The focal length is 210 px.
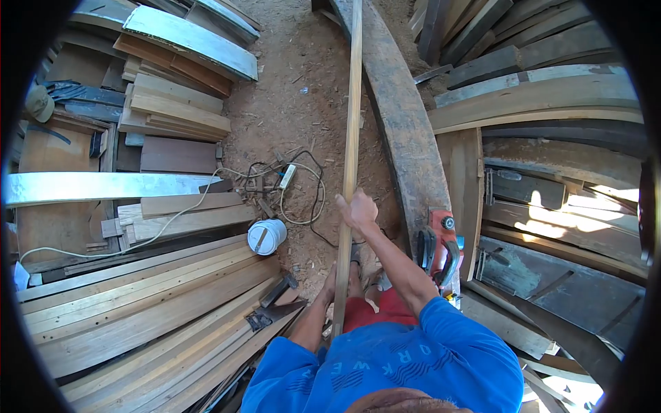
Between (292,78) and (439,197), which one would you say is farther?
(292,78)

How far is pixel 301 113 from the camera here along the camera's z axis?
131.5cm

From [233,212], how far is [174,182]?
1.357 ft

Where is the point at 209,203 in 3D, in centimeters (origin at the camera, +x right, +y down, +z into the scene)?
(-70.0, -3.9, 107.8)

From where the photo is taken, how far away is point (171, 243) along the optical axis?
881mm

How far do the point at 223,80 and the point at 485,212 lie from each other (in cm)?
187.4

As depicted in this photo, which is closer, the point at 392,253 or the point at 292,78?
the point at 392,253

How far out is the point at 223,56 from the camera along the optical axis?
1.050 m

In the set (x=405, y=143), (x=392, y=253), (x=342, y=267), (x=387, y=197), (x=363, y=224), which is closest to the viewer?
(x=392, y=253)

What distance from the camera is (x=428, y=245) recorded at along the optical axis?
2.012 ft

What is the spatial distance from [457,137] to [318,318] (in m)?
1.015

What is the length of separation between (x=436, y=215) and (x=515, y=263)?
506 millimetres

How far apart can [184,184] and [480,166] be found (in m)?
1.567

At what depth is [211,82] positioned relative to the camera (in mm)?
1150

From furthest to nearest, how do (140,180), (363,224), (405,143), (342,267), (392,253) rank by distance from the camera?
(140,180) → (405,143) → (342,267) → (363,224) → (392,253)

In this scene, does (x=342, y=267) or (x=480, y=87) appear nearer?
(x=342, y=267)

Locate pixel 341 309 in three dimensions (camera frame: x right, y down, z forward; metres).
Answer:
(0.031, 0.292, 0.578)

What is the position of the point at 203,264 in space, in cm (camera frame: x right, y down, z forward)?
(-61.4, 26.5, 87.0)

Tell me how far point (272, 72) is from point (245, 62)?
0.236 meters

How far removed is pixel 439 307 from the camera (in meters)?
0.328

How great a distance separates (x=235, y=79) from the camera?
1.308m

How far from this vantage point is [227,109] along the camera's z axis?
4.397ft

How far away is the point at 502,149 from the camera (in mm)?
703
